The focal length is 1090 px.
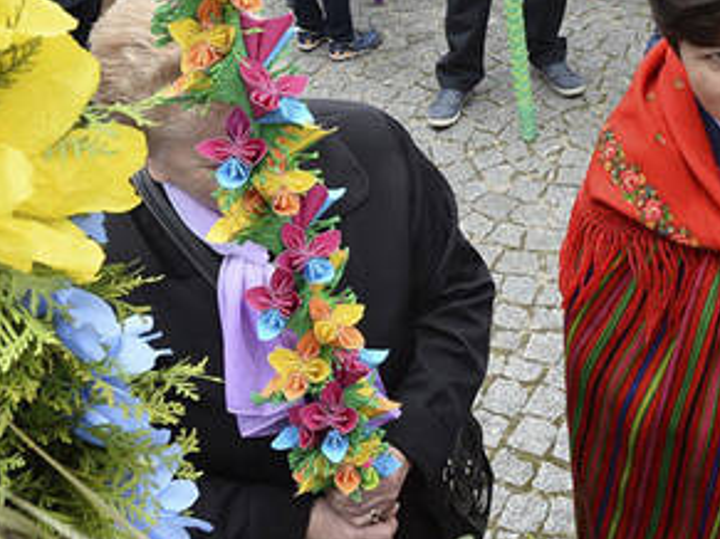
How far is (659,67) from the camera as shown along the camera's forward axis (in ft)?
8.95

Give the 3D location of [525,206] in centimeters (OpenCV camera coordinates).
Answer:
(85, -32, 551)

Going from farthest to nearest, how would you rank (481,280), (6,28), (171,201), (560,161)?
(560,161)
(481,280)
(171,201)
(6,28)

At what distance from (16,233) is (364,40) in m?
6.03

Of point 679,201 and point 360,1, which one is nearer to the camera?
point 679,201

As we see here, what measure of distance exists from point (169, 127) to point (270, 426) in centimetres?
65

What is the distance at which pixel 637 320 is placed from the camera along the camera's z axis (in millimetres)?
2717

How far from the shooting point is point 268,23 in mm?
1992

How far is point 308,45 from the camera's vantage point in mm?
7071

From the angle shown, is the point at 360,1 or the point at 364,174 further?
the point at 360,1

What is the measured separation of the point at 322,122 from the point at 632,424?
1.10 meters

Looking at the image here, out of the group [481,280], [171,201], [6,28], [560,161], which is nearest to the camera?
[6,28]

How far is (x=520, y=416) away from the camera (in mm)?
4370

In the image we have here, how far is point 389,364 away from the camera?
267 centimetres

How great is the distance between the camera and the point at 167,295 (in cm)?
238

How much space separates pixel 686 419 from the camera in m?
2.65

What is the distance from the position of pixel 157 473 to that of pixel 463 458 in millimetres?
1443

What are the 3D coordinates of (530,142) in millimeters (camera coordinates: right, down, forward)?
(951, -704, 5958)

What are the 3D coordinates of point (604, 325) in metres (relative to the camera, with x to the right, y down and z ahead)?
(0.64, 0.15, 2.79)

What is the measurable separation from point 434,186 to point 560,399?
1.99 metres

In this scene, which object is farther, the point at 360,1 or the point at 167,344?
the point at 360,1

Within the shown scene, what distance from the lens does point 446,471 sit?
2.71 meters

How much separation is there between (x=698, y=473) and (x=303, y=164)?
126 centimetres
